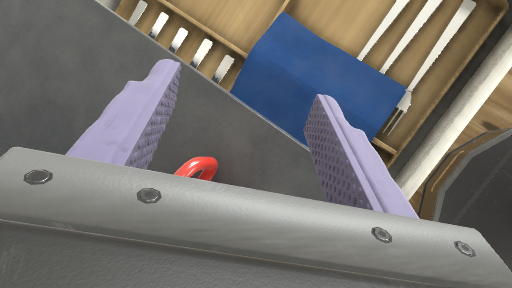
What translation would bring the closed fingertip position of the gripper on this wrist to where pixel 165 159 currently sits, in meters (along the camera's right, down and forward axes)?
(-0.088, 0.041, 0.168)

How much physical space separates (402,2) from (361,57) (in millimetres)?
84

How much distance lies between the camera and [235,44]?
1.641ft

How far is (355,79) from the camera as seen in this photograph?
0.439 m

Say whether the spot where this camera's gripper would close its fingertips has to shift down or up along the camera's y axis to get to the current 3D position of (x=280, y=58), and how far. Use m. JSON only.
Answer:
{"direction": "up", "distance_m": 0.090}

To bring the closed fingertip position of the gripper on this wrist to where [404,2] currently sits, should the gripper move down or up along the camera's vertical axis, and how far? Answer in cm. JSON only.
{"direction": "up", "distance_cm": 15.6}

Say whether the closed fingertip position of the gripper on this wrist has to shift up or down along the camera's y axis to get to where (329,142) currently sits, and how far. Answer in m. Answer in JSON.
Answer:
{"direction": "down", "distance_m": 0.024}

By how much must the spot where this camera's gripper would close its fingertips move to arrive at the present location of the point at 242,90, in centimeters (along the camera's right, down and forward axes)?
(-1.3, -5.0, 28.8)

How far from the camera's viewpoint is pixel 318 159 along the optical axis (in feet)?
0.524

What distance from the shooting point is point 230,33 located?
50.3 cm

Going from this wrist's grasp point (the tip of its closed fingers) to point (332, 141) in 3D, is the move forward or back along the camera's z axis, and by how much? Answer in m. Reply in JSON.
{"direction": "back", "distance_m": 0.038}

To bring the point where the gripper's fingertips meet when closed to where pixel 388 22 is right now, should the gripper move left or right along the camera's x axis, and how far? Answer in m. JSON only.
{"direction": "right", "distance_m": 0.176}

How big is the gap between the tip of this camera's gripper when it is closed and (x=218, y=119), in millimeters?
157

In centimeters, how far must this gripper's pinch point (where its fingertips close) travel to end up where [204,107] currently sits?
16.6

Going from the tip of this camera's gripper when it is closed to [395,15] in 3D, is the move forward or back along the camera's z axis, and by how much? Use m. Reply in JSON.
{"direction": "forward", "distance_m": 0.252}

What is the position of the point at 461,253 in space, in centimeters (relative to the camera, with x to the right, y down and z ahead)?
(4.6, 2.5, 7.6)

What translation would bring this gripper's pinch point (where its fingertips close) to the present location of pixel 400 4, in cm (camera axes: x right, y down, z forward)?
(19.0, -15.4, 25.1)

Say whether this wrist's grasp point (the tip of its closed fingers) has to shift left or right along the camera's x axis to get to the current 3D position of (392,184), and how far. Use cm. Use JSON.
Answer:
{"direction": "right", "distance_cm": 5.3}
